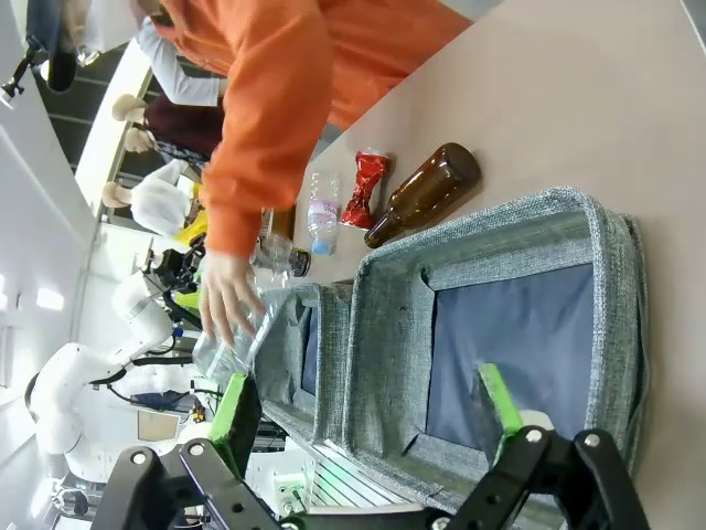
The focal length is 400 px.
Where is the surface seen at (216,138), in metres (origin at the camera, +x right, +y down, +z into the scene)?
(-0.751, -0.741, 2.020)

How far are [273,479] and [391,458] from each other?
2.287 ft

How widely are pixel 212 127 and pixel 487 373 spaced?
2184mm

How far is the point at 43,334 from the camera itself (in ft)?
11.137

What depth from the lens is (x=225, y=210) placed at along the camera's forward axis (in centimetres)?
50.3

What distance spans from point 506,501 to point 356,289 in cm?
36.4

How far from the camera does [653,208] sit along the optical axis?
0.230m

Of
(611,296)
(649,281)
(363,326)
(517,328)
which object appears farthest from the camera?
(363,326)

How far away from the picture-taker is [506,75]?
0.390 metres

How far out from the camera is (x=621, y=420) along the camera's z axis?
188mm

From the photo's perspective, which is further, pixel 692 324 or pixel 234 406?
pixel 692 324

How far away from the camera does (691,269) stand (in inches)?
7.80

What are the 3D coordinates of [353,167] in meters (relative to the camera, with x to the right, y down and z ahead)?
(0.000, -0.200, 0.735)

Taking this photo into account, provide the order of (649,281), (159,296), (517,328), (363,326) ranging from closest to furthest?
(649,281)
(517,328)
(363,326)
(159,296)

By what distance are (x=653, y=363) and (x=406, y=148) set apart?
1.473ft

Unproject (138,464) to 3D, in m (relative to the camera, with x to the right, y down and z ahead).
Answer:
(-0.055, 0.049, 0.084)

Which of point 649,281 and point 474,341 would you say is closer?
point 649,281

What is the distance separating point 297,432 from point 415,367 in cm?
23.2

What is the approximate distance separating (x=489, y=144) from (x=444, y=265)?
144 mm

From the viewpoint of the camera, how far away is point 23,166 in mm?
2309

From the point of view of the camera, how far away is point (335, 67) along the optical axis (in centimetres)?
67.8

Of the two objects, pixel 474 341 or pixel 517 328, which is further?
pixel 474 341

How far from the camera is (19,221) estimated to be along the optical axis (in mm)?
2478
